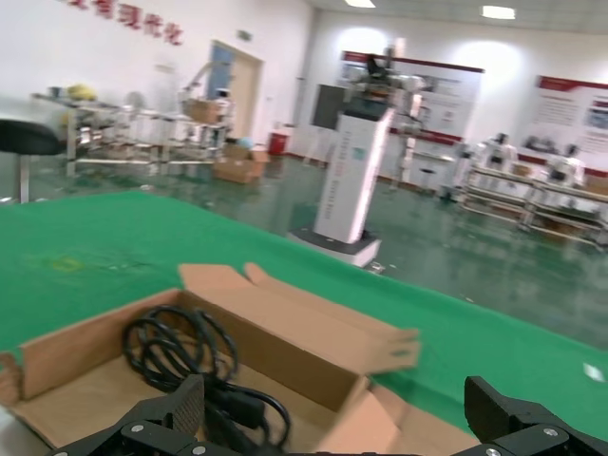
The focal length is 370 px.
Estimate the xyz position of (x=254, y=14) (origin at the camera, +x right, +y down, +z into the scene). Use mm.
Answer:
(-840, -3487, 5972)

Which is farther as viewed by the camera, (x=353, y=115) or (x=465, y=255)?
(x=465, y=255)

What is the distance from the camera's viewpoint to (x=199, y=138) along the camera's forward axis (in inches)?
219.16

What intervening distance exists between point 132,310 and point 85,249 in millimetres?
290

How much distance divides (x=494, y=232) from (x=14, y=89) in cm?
570.4

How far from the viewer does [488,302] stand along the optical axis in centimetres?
276.5

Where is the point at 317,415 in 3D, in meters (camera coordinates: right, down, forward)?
(0.012, 0.183, 0.365)

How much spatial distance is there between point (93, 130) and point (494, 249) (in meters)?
4.705

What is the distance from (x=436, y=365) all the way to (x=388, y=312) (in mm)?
137

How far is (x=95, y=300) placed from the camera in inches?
18.74

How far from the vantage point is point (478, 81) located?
233.42 inches

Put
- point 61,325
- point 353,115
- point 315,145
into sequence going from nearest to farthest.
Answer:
point 61,325, point 353,115, point 315,145

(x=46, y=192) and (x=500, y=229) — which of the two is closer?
(x=46, y=192)

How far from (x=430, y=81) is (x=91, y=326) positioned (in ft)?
22.352

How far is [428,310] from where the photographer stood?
646 millimetres

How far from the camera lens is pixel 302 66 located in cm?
711.1

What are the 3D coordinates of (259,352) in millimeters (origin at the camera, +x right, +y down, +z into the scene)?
(-51, 134, 406)

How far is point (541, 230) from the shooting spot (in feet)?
17.834

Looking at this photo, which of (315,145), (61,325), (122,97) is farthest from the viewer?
(315,145)

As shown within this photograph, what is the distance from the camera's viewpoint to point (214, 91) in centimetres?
580.0

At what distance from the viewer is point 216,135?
18.335ft

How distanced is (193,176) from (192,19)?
2235 mm

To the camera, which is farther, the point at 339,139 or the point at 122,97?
the point at 122,97
